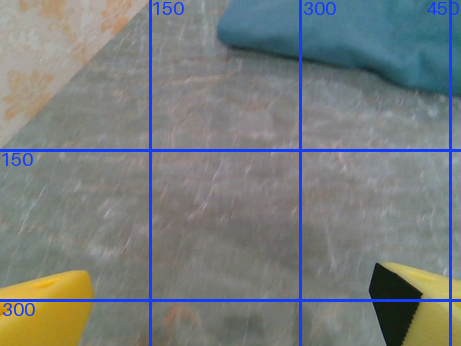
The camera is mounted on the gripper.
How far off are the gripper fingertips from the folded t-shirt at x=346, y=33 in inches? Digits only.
7.8
